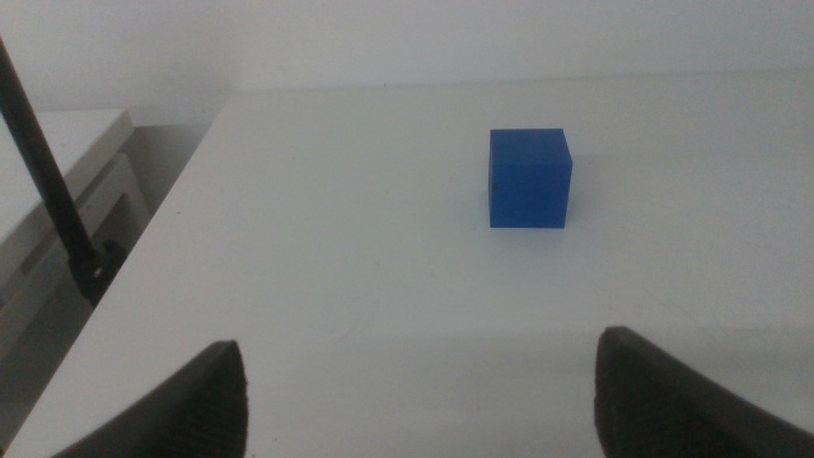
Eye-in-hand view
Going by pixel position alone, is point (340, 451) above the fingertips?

no

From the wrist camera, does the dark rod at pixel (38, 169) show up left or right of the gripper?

left

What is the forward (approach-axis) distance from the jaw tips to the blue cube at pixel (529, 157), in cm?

24.7

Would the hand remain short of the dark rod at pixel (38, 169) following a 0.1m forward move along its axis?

yes

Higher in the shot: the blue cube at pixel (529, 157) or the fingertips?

the blue cube at pixel (529, 157)

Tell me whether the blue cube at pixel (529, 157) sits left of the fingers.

no

